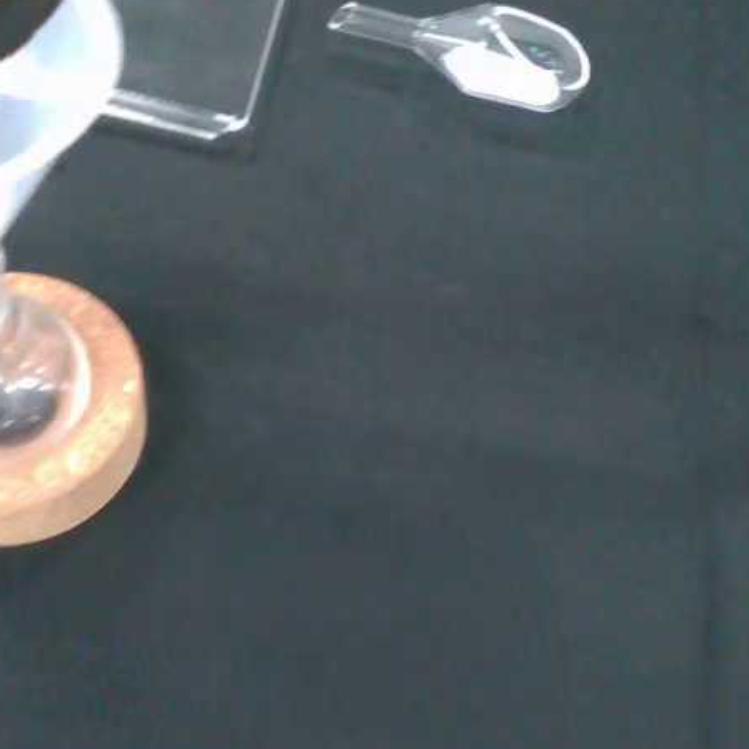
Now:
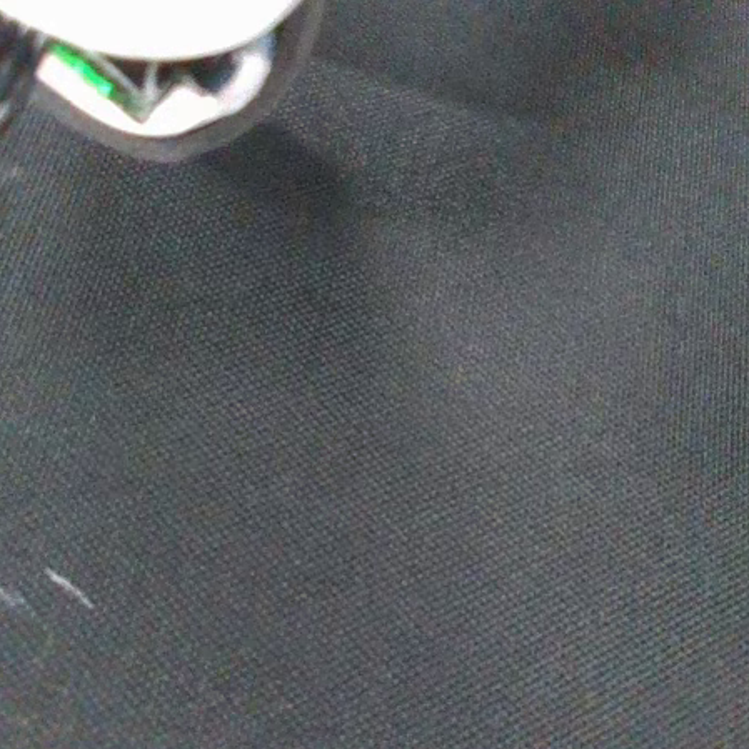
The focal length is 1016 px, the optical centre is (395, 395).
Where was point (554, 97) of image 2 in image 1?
[583, 149]
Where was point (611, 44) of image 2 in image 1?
[601, 130]
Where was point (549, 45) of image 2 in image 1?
[580, 131]
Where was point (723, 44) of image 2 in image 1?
[641, 127]
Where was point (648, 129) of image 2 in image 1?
[615, 158]
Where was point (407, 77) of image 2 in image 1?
[533, 144]
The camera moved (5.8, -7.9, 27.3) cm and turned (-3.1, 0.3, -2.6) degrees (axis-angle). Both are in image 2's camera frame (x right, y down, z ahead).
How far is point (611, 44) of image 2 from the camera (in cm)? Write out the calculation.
Match in image 1: (601, 130)
Lens distortion: small
Corrected for the turn = (601, 130) rotated by (3.1, -0.3, 2.6) degrees = (612, 80)
Disparity in y = 80 − 44 = 36 px
Pixels from centre = 80 − 395 = -315 px
Depth = (focal length × move down − pixels from centre × move ahead) / disparity = (1016 × (-7.9) − (-315) × 27.3) / 36 = (-8026.4 − (-8599.5)) / 36 = 573.1 / 36 = 15.9 cm
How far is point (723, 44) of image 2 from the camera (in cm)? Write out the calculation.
Match in image 1: (641, 127)
Lens distortion: small
Corrected for the turn = (641, 127) rotated by (3.1, -0.3, 2.6) degrees = (653, 79)
Disparity in x = 653 − 723 = -70 px
Pixels from centre = 653 − 395 = 258 px
Depth = (focal length × move right − pixels from centre × move ahead) / disparity = (1016 × 5.8 − 258 × 27.3) / (-70) = (5892.8 − 7043.4) / (-70) = -1150.6 / (-70) = 16.4 cm
